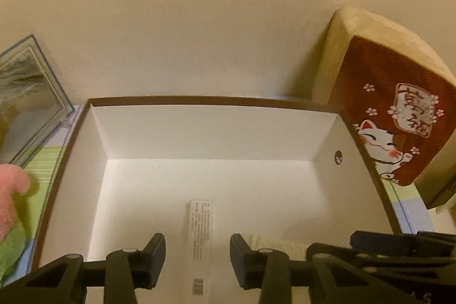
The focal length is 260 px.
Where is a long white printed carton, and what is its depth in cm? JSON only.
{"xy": [200, 251], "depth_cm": 26.7}
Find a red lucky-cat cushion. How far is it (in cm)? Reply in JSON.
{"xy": [407, 118], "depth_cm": 28.9}
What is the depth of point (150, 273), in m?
0.097
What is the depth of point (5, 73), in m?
0.303
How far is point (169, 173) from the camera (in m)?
0.376
